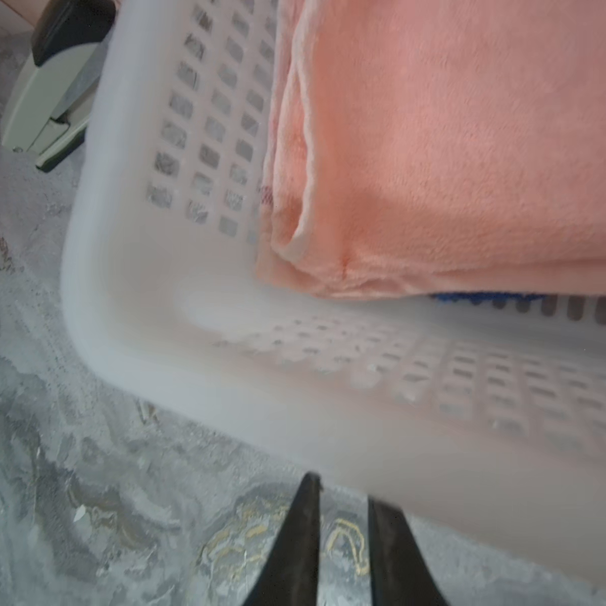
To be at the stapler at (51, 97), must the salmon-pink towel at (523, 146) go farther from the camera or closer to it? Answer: Farther
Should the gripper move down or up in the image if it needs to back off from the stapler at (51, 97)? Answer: Down
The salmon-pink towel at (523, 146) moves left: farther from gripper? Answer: No
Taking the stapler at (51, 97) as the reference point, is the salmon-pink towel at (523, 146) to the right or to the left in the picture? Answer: Right
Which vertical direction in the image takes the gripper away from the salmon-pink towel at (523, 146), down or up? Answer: Down
